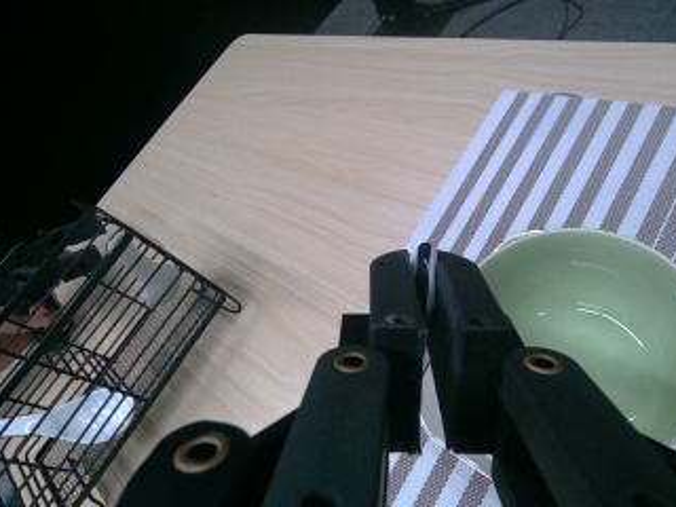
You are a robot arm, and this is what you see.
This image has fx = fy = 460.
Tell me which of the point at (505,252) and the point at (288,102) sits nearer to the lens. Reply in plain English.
Looking at the point at (505,252) and the point at (288,102), the camera sits closer to the point at (505,252).
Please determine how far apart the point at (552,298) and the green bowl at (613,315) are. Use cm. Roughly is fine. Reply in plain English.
The real-world distance between the point at (552,298) and the green bowl at (613,315) is approximately 3 cm.
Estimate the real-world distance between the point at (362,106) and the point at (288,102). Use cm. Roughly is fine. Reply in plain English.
Measured in 3D, the distance from the point at (362,106) to the point at (288,102) is 12 cm.
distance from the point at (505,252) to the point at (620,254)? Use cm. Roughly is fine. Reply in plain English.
The point at (505,252) and the point at (620,254) are 6 cm apart.
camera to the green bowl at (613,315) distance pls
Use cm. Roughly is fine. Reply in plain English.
Looking through the camera, the green bowl at (613,315) is about 24 cm away.
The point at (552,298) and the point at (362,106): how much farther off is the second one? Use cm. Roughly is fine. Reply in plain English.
From the viewpoint, the point at (362,106) is farther than the point at (552,298) by approximately 23 cm.
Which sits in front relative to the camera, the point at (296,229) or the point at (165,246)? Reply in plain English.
When the point at (296,229) and the point at (165,246) are compared by distance to the camera, the closer is the point at (296,229).
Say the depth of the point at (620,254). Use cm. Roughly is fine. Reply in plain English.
The depth of the point at (620,254) is 22 cm.
